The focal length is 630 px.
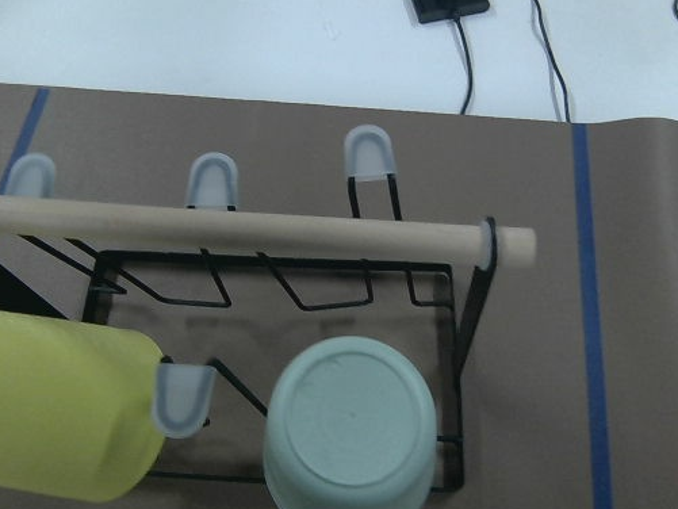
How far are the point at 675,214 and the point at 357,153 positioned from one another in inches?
10.29

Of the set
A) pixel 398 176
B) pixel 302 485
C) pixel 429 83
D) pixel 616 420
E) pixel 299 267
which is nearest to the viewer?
pixel 302 485

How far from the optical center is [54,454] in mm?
239

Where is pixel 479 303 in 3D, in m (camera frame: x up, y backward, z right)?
(-0.020, -0.247, 0.056)

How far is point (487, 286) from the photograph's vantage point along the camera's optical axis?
0.740ft

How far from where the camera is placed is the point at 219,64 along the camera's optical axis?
0.630m

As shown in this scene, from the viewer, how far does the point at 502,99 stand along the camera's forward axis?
0.588 metres

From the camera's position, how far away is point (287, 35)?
64.0 centimetres

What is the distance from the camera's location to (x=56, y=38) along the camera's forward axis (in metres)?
0.659

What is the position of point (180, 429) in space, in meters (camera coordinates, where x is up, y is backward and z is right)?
(-0.060, -0.216, -0.054)

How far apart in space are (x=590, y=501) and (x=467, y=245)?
209 mm

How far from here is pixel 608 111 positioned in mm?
573

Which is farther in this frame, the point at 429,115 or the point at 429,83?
the point at 429,83

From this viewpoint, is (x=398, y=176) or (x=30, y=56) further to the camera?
(x=30, y=56)

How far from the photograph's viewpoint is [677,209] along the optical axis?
408 millimetres

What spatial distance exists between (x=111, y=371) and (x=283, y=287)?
15.9cm

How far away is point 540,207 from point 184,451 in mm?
271

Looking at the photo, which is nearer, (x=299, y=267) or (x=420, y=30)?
(x=299, y=267)

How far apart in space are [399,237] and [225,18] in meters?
0.520

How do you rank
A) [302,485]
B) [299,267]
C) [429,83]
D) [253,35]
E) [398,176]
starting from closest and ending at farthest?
[302,485]
[299,267]
[398,176]
[429,83]
[253,35]

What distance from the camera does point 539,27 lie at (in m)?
0.623

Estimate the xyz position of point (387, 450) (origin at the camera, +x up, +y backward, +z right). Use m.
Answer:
(-0.065, -0.210, 0.016)

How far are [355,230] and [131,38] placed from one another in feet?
1.740
